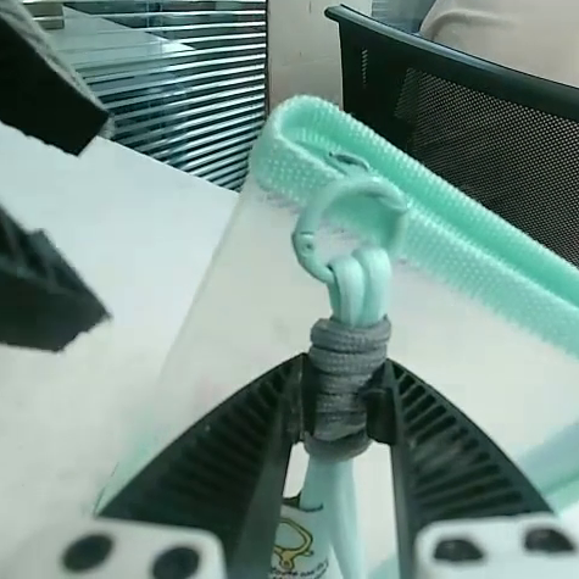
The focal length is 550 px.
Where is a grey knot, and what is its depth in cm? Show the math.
Position in the image: (344, 354)
Edges: (344, 458), (350, 326)
Size in pixels = √((350 − 344)² + (458 − 326)²) = 132 px
Actual size ≈ 3.5 cm
Distance = focal length × actual size / size in pixels = 550 × 3.5 / 132 = 14.6 cm
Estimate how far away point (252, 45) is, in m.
1.322
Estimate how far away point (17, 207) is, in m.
0.469
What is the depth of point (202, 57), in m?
1.206
